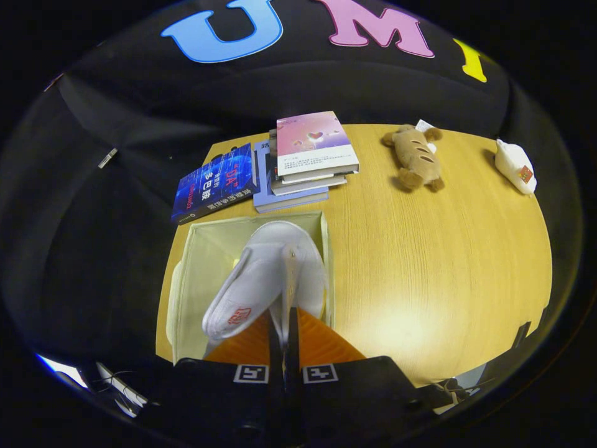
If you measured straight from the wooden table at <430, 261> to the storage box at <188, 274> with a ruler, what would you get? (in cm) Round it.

42 cm

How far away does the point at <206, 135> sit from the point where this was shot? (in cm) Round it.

69 cm

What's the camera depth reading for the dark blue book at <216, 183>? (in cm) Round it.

47 cm

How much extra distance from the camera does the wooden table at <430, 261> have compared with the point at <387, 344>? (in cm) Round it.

5 cm

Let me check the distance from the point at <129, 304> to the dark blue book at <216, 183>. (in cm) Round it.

66 cm

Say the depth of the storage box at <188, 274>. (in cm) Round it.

24 cm

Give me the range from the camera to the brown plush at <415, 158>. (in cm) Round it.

38 cm

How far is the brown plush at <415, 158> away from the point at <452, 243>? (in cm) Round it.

22 cm

